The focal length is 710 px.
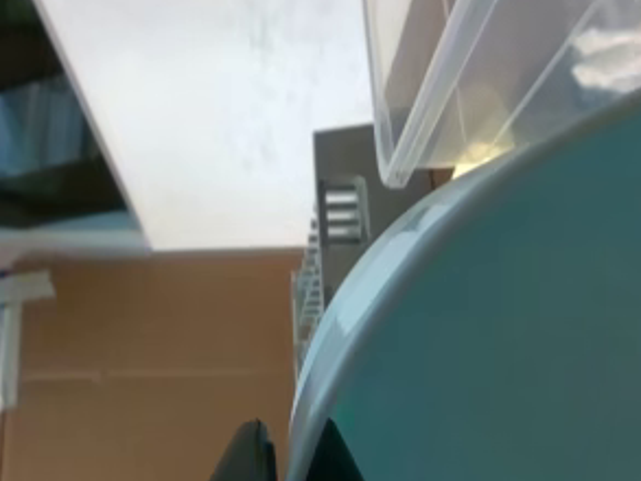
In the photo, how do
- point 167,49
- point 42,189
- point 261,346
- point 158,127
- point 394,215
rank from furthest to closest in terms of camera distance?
point 261,346
point 42,189
point 158,127
point 167,49
point 394,215

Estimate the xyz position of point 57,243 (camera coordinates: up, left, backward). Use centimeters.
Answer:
(-0.6, 48.5, -128.2)

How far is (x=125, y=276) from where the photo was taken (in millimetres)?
1270

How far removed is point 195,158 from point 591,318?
0.848 metres

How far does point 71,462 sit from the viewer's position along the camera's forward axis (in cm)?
116.9

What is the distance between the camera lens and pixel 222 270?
1.279 meters

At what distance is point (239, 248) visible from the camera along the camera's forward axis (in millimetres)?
1285

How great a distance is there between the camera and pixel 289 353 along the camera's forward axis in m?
1.233

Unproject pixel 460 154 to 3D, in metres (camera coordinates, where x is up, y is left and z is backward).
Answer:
(0.031, -0.049, -0.255)

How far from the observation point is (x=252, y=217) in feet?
3.777

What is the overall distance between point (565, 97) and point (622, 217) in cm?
14.1

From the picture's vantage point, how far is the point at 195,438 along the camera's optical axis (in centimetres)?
118.5

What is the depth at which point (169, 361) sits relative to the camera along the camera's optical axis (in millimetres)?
1226

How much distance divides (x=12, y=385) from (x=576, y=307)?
1238 mm

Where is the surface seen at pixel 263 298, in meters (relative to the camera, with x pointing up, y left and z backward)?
(-0.102, 0.103, -1.264)

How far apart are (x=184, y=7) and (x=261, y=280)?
2.232 feet

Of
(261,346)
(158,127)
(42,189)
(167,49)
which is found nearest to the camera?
(167,49)

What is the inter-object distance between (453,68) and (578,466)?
0.384ft

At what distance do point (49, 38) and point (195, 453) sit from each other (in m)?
0.718

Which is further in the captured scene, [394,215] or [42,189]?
[42,189]

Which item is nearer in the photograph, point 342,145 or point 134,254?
point 342,145

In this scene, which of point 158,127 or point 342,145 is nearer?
point 342,145

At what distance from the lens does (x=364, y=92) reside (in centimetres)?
81.8
